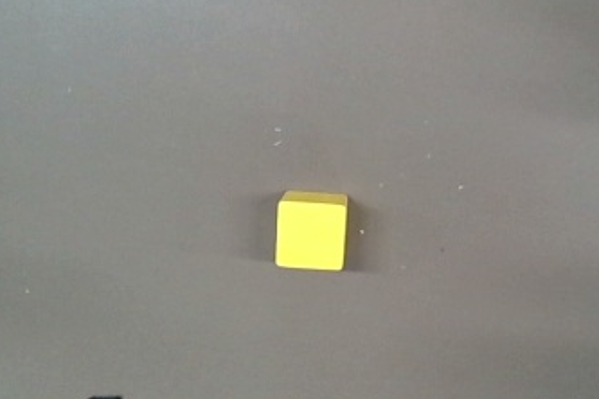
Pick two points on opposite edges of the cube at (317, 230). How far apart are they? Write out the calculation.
Physical size ~ 5.0 cm
Edges: (278, 229), (347, 232)
Size in the image = sqrt((347 - 278)**2 + (232 - 229)**2) = 69 px
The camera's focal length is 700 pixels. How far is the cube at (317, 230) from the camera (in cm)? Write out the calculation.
Depth = focal length * physical size / size in the image = 700 * 5.0 / 69 = 50.7 cm
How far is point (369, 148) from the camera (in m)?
0.549
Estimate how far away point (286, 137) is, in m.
0.548
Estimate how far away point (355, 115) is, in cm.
54.5
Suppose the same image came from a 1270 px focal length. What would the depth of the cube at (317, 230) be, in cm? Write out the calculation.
Depth = focal length * physical size / size in the image = 1270 * 5.0 / 69 = 92.0 cm
